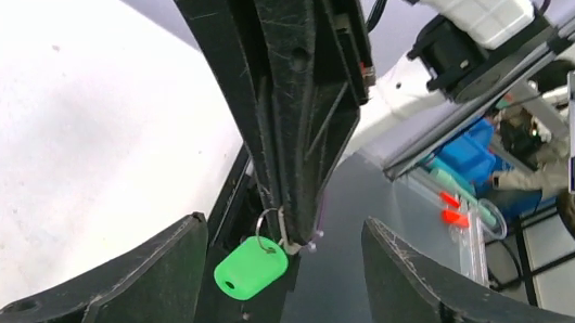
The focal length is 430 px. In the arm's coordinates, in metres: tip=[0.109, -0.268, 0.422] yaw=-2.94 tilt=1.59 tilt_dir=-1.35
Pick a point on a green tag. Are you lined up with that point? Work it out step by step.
Green tag: at (251, 268)
Where the gripper would land, going straight down: (222, 278)
Error right in the picture: about 0.009 m
Error up in the picture: about 0.004 m
Picture right, in the arm's axes = (cos(yaw), sin(yaw)) = (cos(-2.94), sin(-2.94)) = (-0.980, -0.200)
Picture up, in the arm's axes = (-sin(yaw), cos(yaw)) = (0.200, -0.980)
Move = error right * picture right + error up * picture up = 0.009 * (-0.980, -0.200) + 0.004 * (0.200, -0.980) = (-0.008, -0.006) m
Target = tip + move = (0.109, -0.268) + (-0.008, -0.006) = (0.101, -0.274) m
Distance to move = sqrt((-0.008)^2 + (-0.006)^2) = 0.010 m
Lined up (within 0.02 m)? 0.010 < 0.02, so yes
